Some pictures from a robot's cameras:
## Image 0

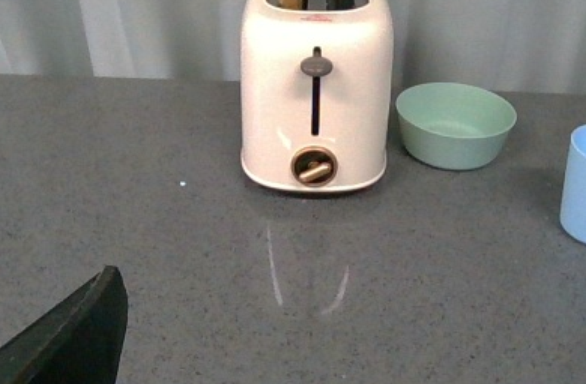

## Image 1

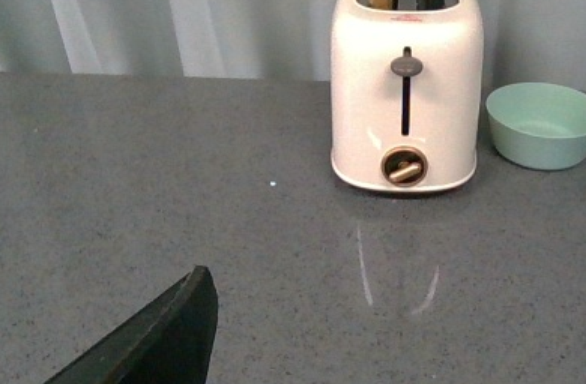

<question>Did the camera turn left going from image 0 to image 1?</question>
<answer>Yes.</answer>
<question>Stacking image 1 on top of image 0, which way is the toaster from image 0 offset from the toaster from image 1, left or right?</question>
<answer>Left.</answer>
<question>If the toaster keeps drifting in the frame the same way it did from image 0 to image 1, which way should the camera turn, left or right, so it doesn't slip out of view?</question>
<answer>Right.</answer>
